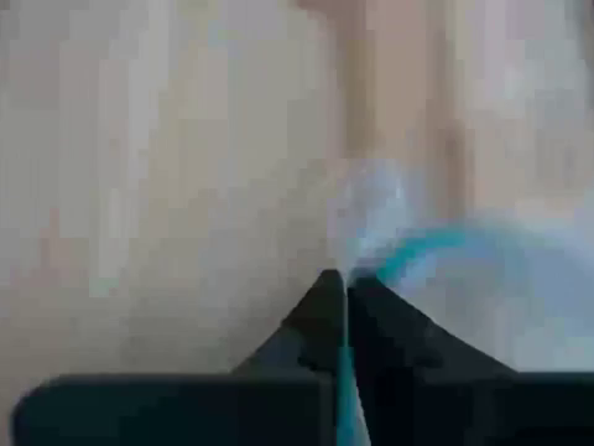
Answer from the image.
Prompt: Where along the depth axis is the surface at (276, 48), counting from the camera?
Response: 12.5 centimeters

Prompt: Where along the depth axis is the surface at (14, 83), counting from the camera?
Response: 9.2 centimeters

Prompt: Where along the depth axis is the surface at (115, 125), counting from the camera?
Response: 9.9 centimeters

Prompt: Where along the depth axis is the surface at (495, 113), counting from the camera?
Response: 16.0 centimeters

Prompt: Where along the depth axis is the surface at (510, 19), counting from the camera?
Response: 18.8 centimeters

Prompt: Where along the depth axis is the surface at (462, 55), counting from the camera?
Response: 16.3 centimeters

